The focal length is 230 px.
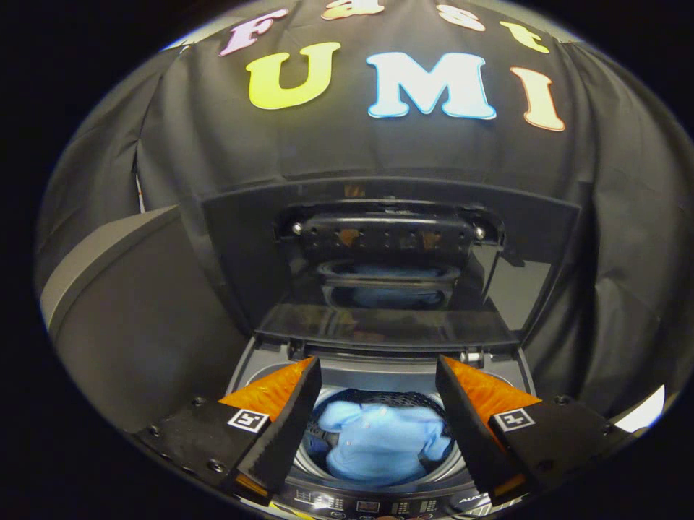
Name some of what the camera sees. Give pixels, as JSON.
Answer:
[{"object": "washing machine", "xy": [377, 498]}]

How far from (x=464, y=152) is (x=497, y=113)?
205mm

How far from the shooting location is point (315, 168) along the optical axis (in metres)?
0.660

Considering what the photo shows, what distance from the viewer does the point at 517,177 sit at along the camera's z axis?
0.540m

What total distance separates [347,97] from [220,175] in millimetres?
499

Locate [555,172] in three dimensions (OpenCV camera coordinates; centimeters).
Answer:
(66.9, -34.9, 47.6)

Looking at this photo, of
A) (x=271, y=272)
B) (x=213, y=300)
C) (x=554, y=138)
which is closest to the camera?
(x=271, y=272)

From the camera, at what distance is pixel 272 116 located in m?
0.583

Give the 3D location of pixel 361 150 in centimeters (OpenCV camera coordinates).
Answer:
(3.0, -37.1, 61.9)

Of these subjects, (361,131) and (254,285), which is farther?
(361,131)

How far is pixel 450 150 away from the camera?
22.05 inches

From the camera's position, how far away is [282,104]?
56.2 centimetres

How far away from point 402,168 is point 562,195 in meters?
0.580

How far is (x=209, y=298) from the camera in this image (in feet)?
0.894

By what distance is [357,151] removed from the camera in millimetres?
621

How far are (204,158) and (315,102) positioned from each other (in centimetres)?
43.3

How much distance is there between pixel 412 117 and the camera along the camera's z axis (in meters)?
0.532

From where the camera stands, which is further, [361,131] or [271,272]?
[361,131]
